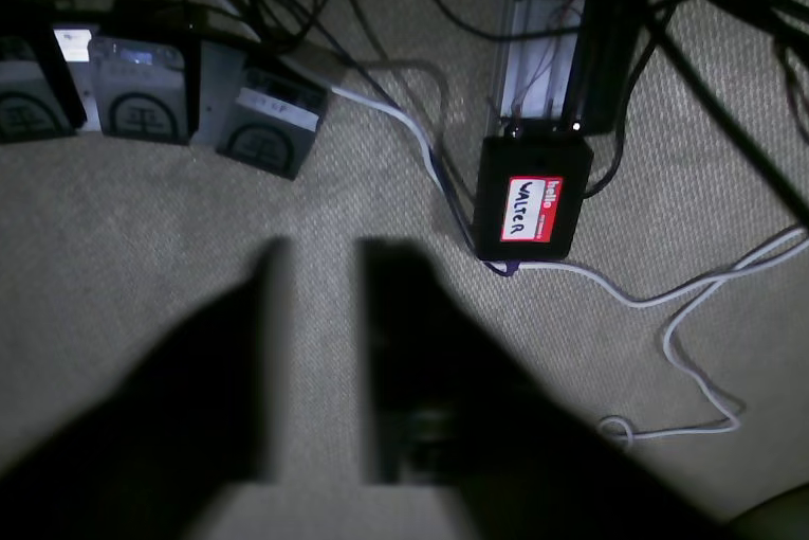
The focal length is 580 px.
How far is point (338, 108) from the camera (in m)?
0.567
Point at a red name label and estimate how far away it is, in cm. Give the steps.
Pixel: (534, 208)
Opposite edges: (526, 242), (536, 176)
Size in pixels = sqrt((536 - 526)**2 + (242 - 176)**2) = 67 px
True size ~ 6.9 cm
Distance = focal length * true size / size in pixels = 580 * 6.9 / 67 = 59.7 cm
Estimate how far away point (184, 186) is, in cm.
62.2
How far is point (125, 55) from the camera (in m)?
0.513
